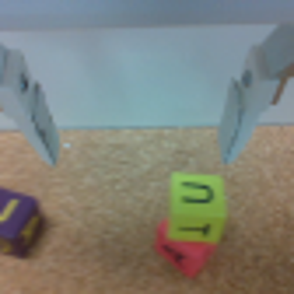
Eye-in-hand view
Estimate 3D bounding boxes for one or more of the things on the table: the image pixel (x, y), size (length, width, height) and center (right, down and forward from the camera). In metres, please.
1. red letter cube: [187, 257], [0.043, 0.017, 0.036], [0.025, 0.078, 0.271] m

